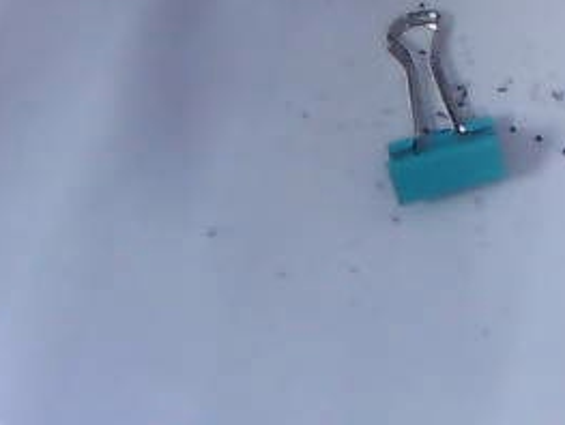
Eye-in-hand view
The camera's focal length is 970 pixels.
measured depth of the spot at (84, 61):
26.8cm
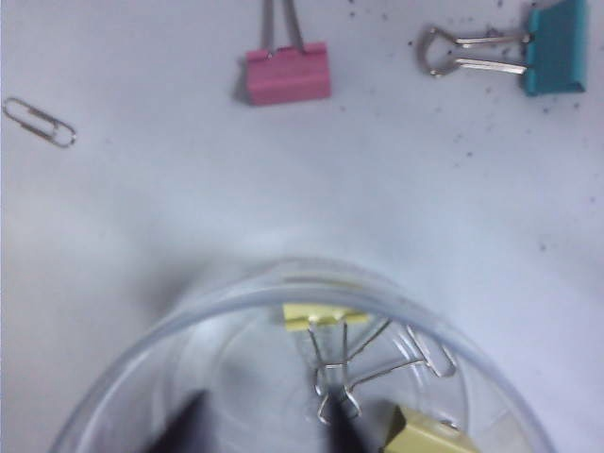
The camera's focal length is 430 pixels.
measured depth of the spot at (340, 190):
13.7cm
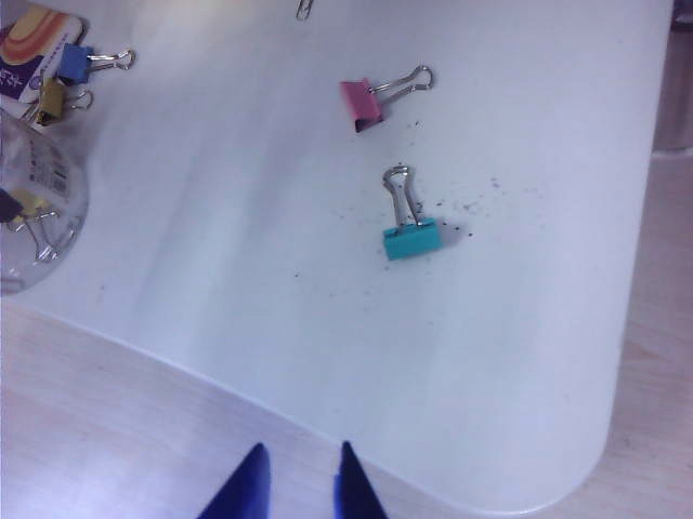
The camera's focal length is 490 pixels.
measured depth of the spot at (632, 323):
26.1cm
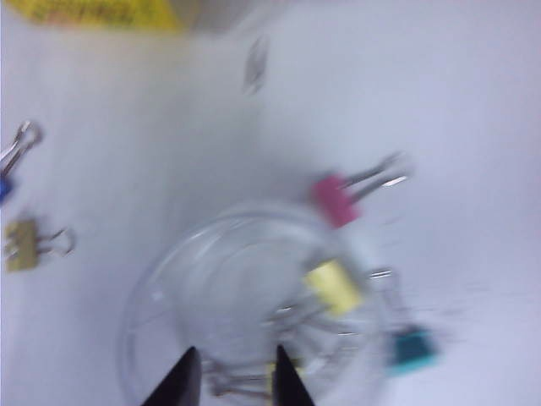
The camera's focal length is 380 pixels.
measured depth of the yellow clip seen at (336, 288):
19.3cm
